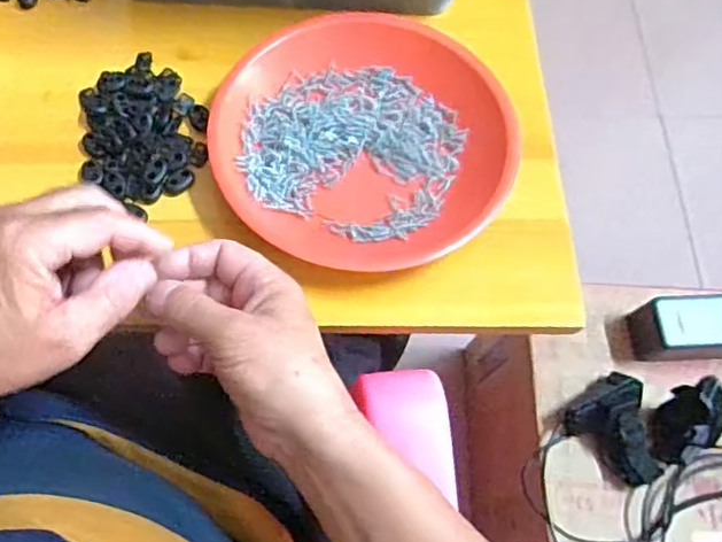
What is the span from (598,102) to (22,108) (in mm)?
1096

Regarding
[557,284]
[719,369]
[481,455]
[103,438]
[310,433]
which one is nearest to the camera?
[310,433]

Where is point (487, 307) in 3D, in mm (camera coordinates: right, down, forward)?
(78, 26, 451)

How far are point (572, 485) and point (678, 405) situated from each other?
0.119 m

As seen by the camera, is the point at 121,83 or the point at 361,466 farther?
the point at 121,83

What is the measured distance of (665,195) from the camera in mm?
1172

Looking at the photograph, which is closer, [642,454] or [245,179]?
[245,179]

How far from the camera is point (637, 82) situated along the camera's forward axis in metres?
1.236

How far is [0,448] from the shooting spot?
355 millimetres

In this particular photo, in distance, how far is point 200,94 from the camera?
1.515 ft

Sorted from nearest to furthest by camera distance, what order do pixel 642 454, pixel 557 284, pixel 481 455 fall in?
1. pixel 557 284
2. pixel 642 454
3. pixel 481 455

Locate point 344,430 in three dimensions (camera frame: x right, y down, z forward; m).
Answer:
(-0.010, 0.078, 0.310)

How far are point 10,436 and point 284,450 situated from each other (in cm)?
18.5

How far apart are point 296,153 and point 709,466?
51.3cm

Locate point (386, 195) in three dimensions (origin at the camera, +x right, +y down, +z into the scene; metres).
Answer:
(0.012, -0.048, 0.443)

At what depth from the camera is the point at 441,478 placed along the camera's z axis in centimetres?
37.8

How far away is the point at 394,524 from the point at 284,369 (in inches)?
3.60

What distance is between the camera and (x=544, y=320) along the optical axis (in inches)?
17.28

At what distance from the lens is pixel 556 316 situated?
0.436 meters

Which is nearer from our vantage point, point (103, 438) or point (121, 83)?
point (103, 438)

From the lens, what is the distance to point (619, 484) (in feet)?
2.144

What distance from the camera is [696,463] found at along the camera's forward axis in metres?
0.673

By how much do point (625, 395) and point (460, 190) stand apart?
336mm
